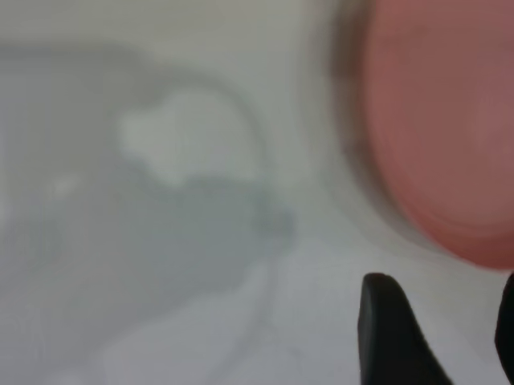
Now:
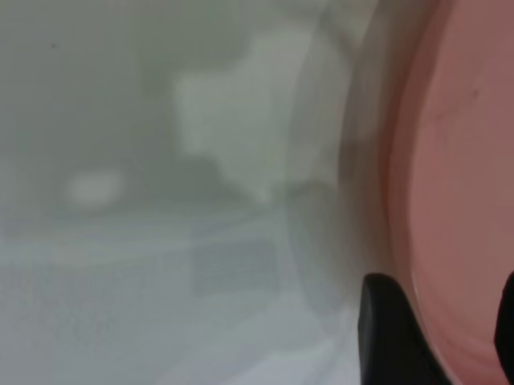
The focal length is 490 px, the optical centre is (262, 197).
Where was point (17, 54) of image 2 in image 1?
out of view
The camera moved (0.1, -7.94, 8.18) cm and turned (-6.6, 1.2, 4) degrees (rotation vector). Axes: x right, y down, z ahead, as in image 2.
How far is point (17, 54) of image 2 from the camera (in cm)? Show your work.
Match in image 1: out of view, so can't triangulate
Depth ≈ 11.8 cm
